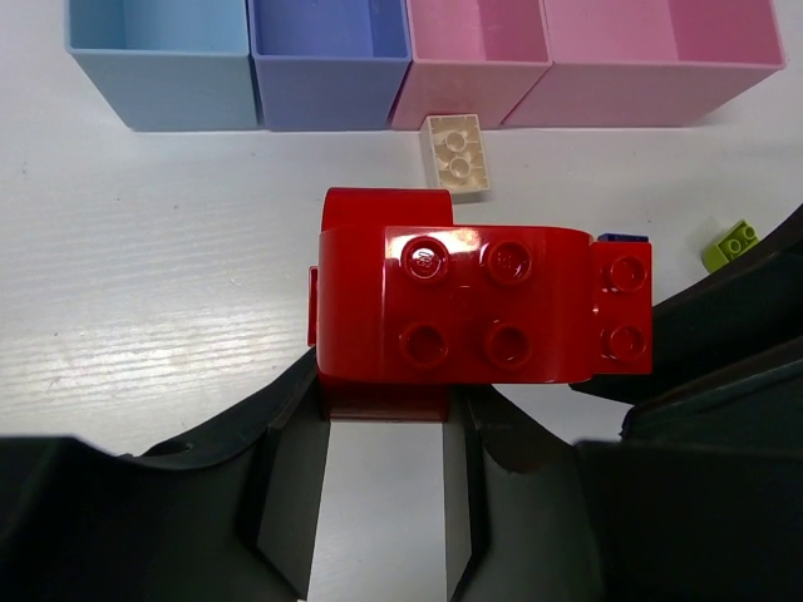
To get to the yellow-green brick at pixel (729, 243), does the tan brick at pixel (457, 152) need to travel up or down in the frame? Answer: Down
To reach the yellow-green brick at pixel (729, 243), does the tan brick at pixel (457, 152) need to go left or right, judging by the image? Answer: Right
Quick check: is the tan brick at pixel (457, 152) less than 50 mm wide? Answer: Yes
